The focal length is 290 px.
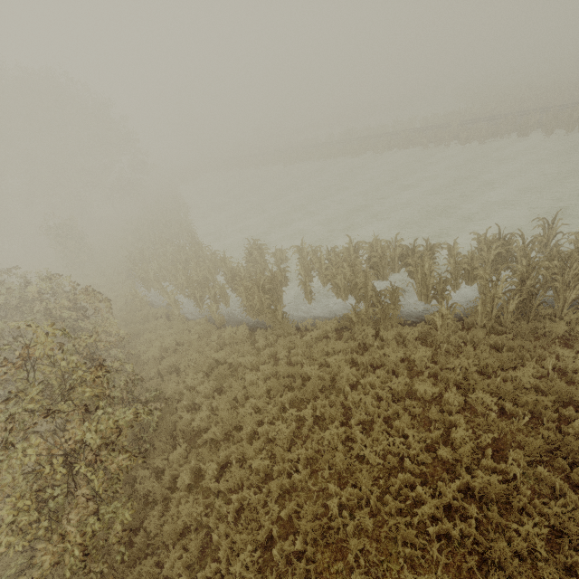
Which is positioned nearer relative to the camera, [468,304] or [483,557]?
[483,557]

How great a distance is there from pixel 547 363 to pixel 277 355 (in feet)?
24.1

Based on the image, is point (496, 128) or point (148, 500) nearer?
point (148, 500)

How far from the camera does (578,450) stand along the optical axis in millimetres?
5641

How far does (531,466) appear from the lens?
230 inches

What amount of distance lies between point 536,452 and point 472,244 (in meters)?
10.3

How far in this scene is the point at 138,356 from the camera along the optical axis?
1153cm

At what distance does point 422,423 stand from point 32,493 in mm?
7768

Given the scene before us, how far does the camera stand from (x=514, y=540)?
4887 millimetres

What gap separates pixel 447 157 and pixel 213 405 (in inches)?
1091

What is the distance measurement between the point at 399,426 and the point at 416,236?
1159 cm

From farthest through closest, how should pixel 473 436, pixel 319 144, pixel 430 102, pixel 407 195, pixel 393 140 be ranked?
pixel 430 102 → pixel 319 144 → pixel 393 140 → pixel 407 195 → pixel 473 436

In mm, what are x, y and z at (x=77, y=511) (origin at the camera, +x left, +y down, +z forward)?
(3415, 3575, 4660)

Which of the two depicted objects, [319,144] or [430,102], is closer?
[319,144]

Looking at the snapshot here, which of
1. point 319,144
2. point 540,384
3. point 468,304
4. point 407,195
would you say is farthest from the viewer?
point 319,144

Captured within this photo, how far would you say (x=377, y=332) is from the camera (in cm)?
983

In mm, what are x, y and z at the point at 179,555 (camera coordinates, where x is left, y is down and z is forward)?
(2223, 5371, 5855)

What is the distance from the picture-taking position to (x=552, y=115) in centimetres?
2161

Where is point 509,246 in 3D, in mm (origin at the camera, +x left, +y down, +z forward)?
(-7568, -1476, 9945)

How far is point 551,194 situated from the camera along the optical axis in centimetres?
1588
